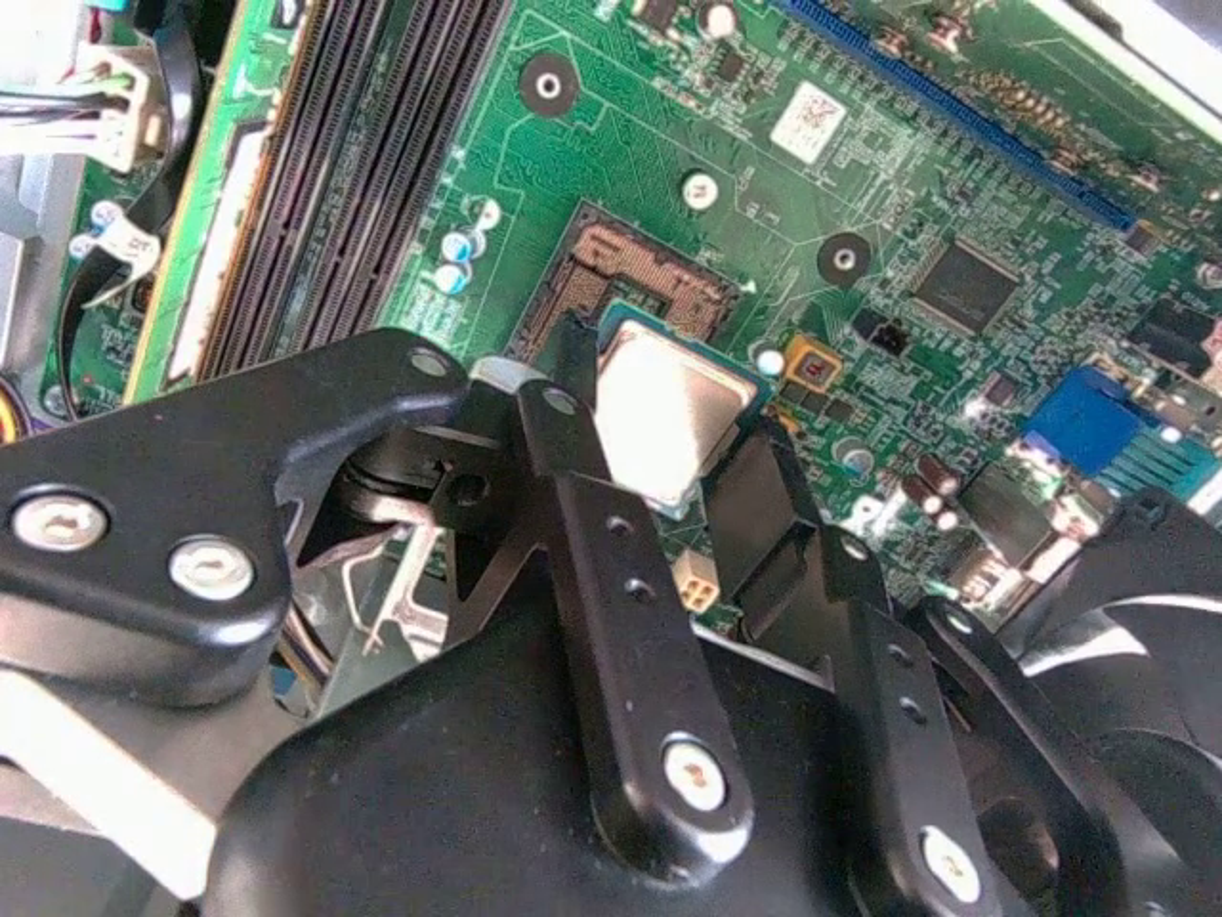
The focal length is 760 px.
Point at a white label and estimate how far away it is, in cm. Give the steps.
Position in the image: (812, 115)
Opposite edges: (784, 109), (832, 137)
Size in the image = √((832 − 784)² + (137 − 109)²) = 56 px
Real size ≈ 1.2 cm
Distance = focal length × real size ÷ size in the image = 760 × 1.2 ÷ 56 = 16.3 cm
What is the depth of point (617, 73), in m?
0.155
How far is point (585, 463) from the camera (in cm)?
10.1
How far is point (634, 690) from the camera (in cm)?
6.7
